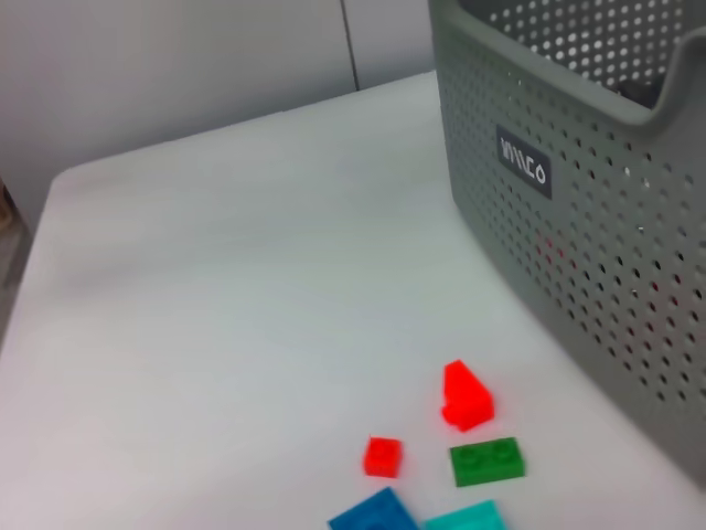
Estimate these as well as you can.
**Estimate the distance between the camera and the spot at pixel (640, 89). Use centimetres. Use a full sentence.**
The camera sees the spot at pixel (640, 89) at a depth of 49.2 cm.

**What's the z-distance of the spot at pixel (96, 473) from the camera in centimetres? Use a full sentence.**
The camera depth at the spot at pixel (96, 473) is 34.8 cm.

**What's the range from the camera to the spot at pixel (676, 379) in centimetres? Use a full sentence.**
From the viewpoint of this photo, the spot at pixel (676, 379) is 25.7 cm away.

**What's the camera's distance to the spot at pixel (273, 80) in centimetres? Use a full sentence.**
In this image, the depth of the spot at pixel (273, 80) is roughly 72.3 cm.

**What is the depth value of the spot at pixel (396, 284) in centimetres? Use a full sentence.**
The estimated depth of the spot at pixel (396, 284) from the camera is 43.1 cm.

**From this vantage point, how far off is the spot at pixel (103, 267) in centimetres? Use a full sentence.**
The distance from the camera to the spot at pixel (103, 267) comes out to 51.4 cm.

